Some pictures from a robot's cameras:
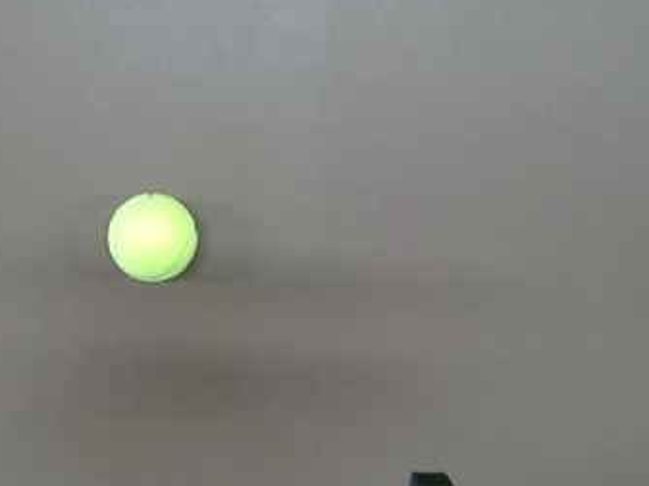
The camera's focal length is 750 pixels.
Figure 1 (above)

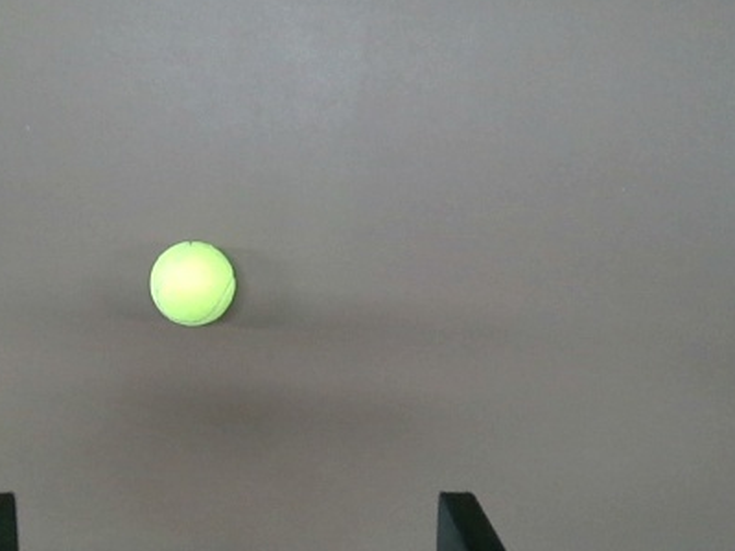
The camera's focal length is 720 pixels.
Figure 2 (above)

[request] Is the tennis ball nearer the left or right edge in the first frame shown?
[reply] left
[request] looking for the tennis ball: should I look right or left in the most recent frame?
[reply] left
